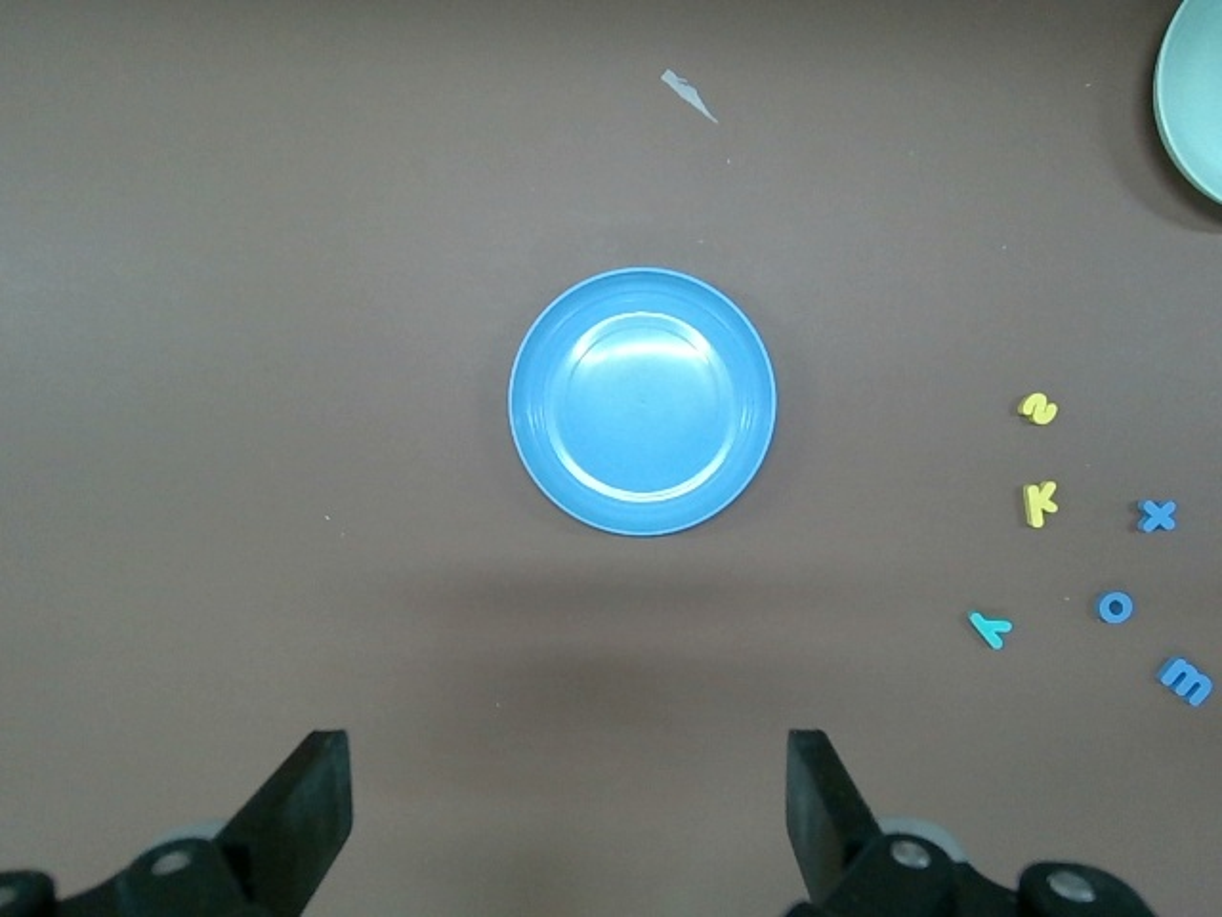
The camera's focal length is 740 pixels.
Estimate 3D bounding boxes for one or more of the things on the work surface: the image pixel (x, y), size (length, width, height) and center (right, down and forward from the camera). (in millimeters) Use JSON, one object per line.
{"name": "blue plate", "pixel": [642, 400], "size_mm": [193, 192, 22], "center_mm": [23, -42, 562]}

